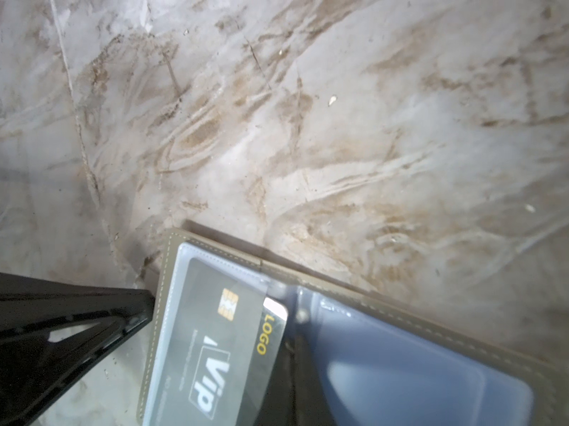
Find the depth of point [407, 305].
That's 8.4cm.
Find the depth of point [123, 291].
That's 12.8cm.
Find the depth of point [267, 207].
That's 11.1cm.
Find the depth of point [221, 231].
That's 12.2cm.
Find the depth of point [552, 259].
That's 6.7cm.
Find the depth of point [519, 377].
That's 6.9cm.
